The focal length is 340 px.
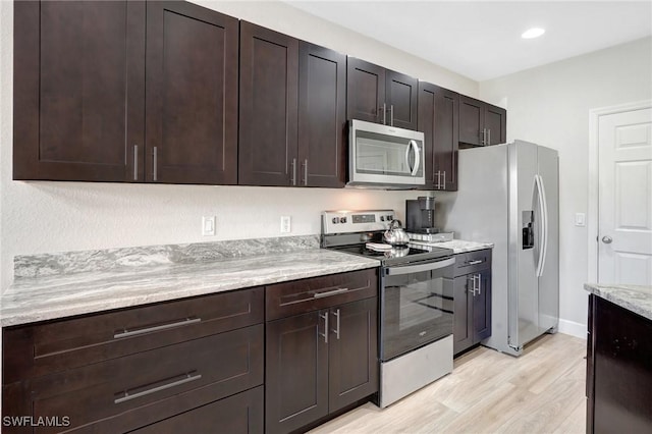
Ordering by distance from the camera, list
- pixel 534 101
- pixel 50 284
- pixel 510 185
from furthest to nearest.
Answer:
1. pixel 534 101
2. pixel 510 185
3. pixel 50 284

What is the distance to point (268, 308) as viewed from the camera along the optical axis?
1678mm

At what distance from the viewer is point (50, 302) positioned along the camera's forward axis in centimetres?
123

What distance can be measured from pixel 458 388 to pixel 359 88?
2.24 meters

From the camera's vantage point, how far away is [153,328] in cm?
136

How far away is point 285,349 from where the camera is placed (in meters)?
1.75

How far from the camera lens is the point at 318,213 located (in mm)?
2684

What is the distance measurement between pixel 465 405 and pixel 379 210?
1609mm

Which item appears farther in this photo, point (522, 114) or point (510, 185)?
point (522, 114)

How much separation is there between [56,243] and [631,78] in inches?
174

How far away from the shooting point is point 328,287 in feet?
6.30

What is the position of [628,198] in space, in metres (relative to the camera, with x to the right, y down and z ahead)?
(2.67, -0.17, 3.01)

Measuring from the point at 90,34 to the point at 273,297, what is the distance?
4.69 feet

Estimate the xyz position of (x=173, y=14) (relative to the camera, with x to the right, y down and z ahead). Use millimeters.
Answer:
(-750, -995, 1676)

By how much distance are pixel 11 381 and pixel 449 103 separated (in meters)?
3.35

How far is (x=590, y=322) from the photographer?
147cm

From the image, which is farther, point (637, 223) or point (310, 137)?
point (637, 223)

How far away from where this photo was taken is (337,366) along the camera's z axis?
1.96 meters

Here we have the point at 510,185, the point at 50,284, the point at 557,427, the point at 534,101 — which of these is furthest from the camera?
the point at 534,101

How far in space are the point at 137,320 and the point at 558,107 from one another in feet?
13.1

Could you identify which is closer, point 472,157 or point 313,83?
point 313,83

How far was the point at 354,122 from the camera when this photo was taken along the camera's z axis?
2350 millimetres

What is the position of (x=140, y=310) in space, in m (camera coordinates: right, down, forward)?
(-0.73, 0.37, 1.33)
